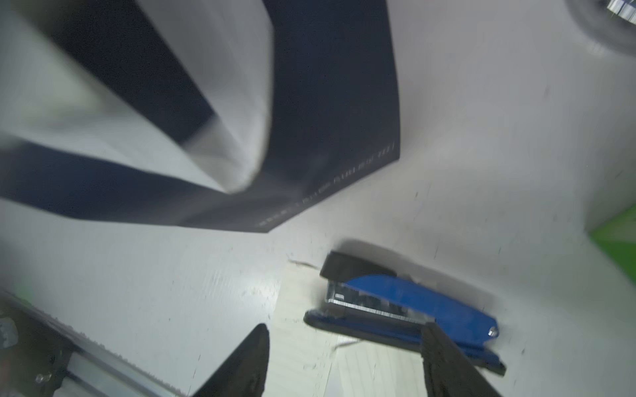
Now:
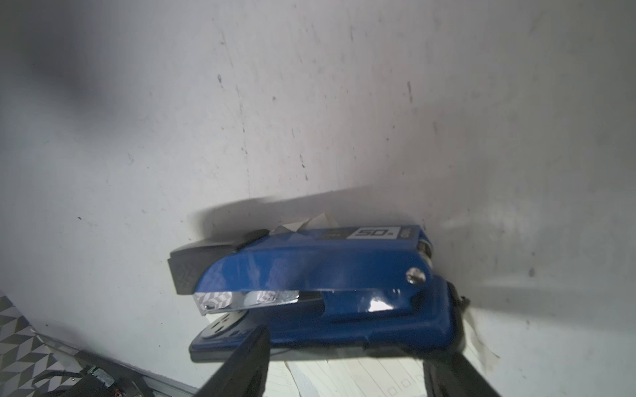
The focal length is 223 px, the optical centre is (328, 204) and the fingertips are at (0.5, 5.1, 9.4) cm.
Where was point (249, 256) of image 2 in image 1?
[401, 282]
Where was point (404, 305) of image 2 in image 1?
[480, 344]
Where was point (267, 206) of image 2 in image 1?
[400, 260]
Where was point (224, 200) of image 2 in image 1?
[374, 241]
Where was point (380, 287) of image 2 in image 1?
[472, 330]
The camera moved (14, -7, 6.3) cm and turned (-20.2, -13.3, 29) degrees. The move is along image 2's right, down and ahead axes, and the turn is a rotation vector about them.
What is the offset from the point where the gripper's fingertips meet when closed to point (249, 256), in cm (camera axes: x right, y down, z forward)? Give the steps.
Match in image 1: (401, 282)
Lens distortion: small
With the camera's turn undone = (401, 282) rotated by (20.2, 13.3, -29) degrees = (472, 145)
Shift in x = 472 − 249 = 223 px
Pixels from centre = 472 − 328 = 144 px
Depth = (focal length × move right − pixels from centre × move ahead) / shift = (223 × 14 − 144 × 6.3) / 223 = (3122 − 907.2) / 223 = 2214.8 / 223 = 9.9 cm
Right of the camera = (x − centre x) × depth / focal length = (249 − 328) × 9.9 / 223 = -3.5 cm
Down from the camera = (y − centre y) × depth / focal length = (256 − 204) × 9.9 / 223 = 2.3 cm
From the fingertips = (right, down, depth) − fingertips = (-3.5, 2.3, 9.9) − (0.5, 5.1, 9.4) = (-4.0, -2.8, 0.5) cm
Between the fingers? no
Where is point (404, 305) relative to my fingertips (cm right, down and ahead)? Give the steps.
Match in image 1: (480, 344)
Lens distortion: small
With the camera's turn undone = (480, 344) rotated by (20.2, 13.3, -29) degrees = (589, 162)
Shift in x = 589 − 404 = 185 px
Pixels from centre = 589 − 328 = 261 px
Depth = (focal length × move right − pixels from centre × move ahead) / shift = (223 × 14 − 261 × 6.3) / 185 = (3122 − 1644.3) / 185 = 1477.7 / 185 = 8.0 cm
Right of the camera ≈ 2.7 cm
Down from the camera ≈ 3.4 cm
From the fingertips = (right, down, depth) − fingertips = (2.7, 3.4, 8.0) − (0.5, 5.1, 9.4) = (2.2, -1.7, -1.4) cm
Between the fingers? no
